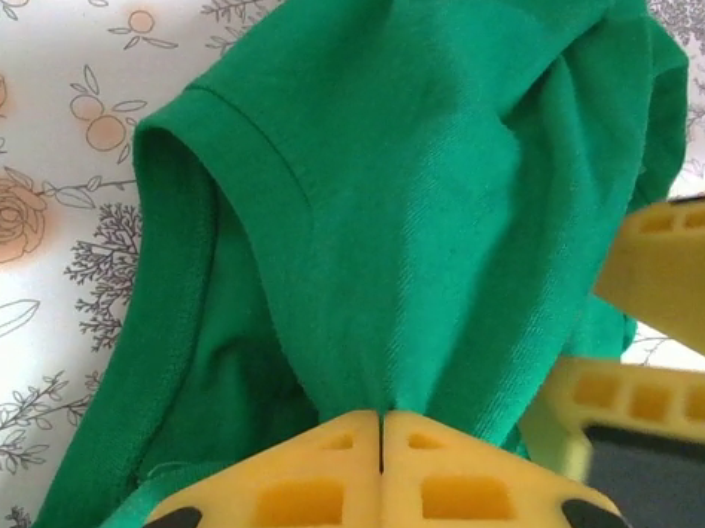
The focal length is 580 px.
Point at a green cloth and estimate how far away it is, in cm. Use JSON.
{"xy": [388, 192], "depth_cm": 13.6}
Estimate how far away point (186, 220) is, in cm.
19.1
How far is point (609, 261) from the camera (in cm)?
18.7
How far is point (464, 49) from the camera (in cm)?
15.6
